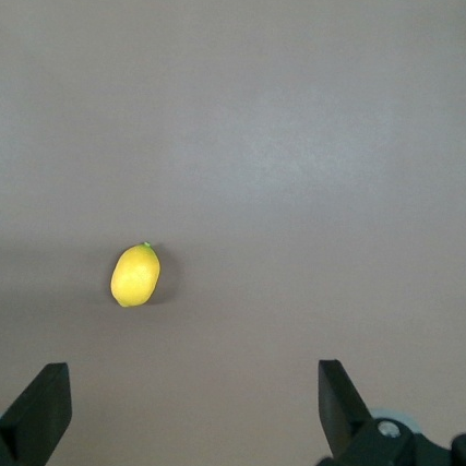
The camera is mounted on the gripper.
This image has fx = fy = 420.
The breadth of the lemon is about 0.06 m.
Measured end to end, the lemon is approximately 0.09 m.
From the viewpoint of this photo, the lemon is 0.56 m away.
